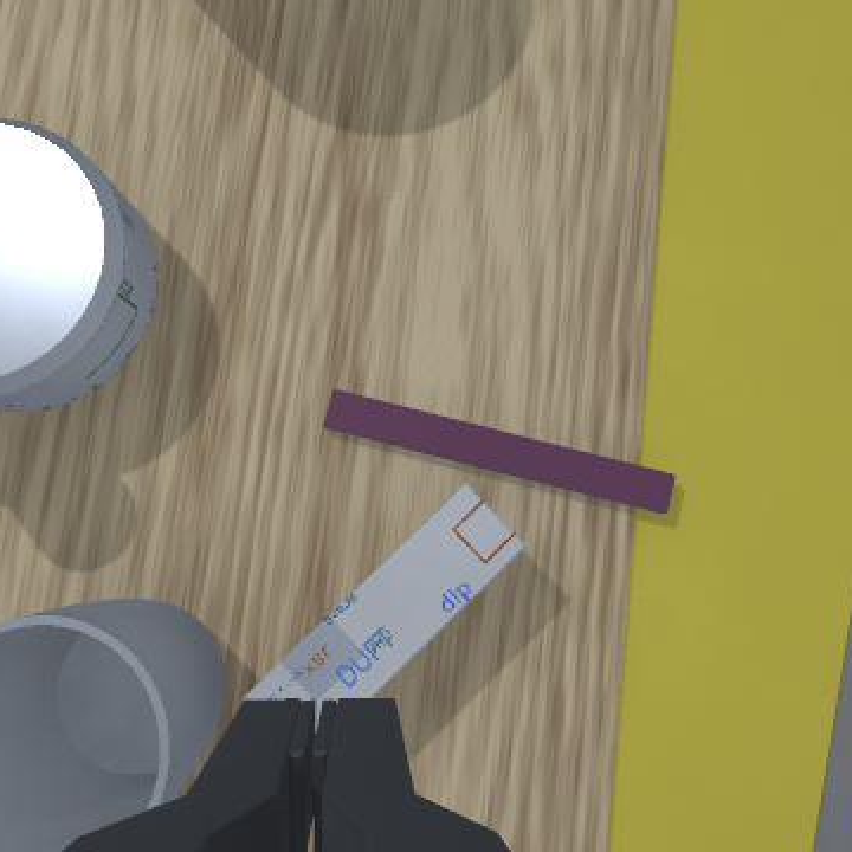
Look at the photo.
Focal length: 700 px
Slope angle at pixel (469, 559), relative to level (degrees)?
0 degrees
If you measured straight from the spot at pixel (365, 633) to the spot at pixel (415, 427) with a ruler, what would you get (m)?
0.06 m
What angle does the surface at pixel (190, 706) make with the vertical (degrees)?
1 degree
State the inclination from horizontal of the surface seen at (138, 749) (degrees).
0 degrees
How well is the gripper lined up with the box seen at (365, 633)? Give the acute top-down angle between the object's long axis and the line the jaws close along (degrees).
43 degrees
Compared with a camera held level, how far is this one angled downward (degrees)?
83 degrees
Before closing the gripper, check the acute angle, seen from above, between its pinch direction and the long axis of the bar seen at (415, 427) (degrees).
15 degrees
